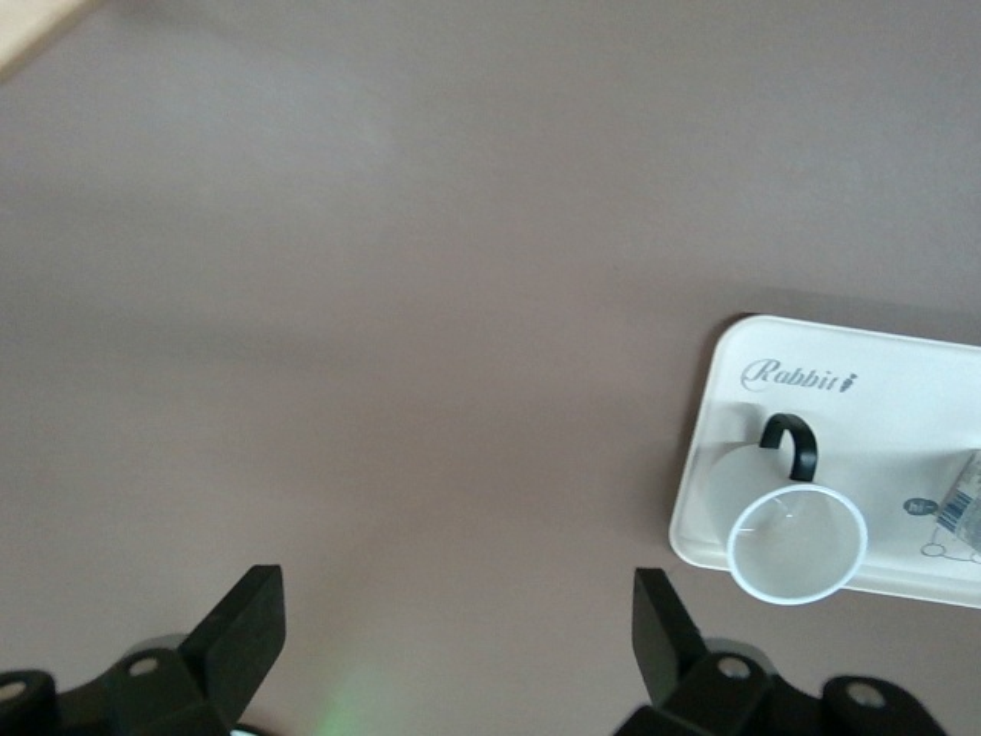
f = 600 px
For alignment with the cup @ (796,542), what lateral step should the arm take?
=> Should be 25.1 cm right.
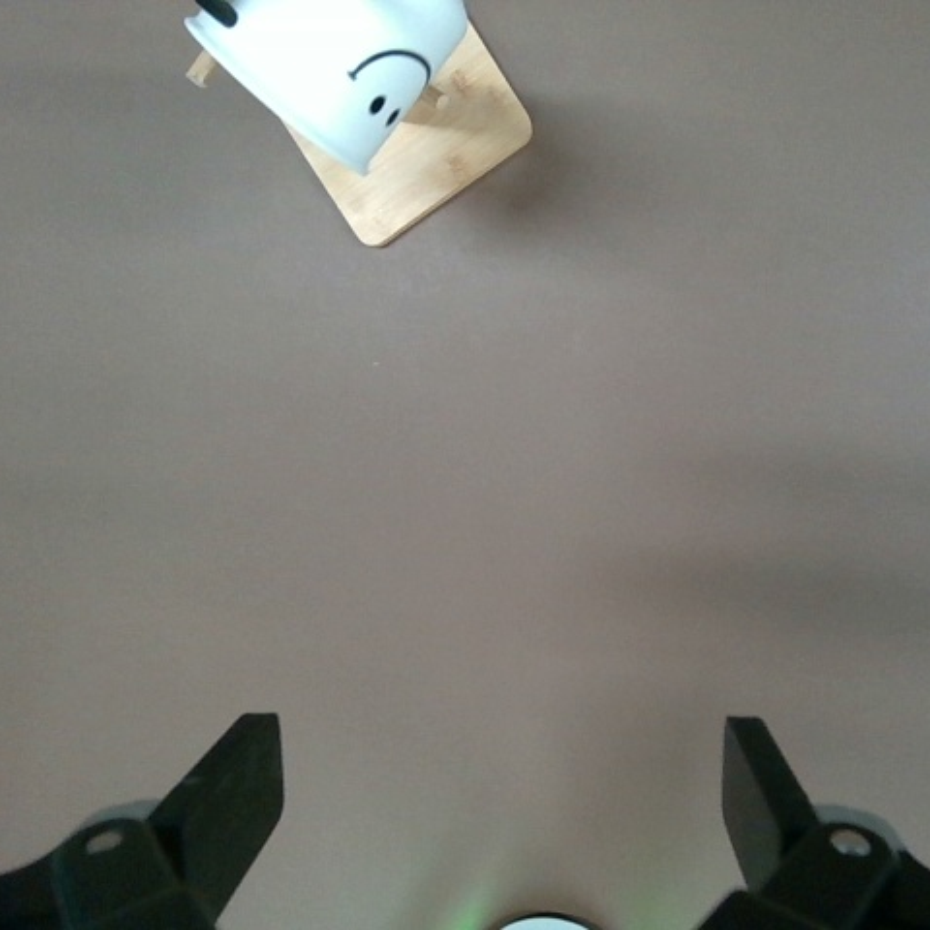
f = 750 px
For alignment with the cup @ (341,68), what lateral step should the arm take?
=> Should be 7.9 cm left.
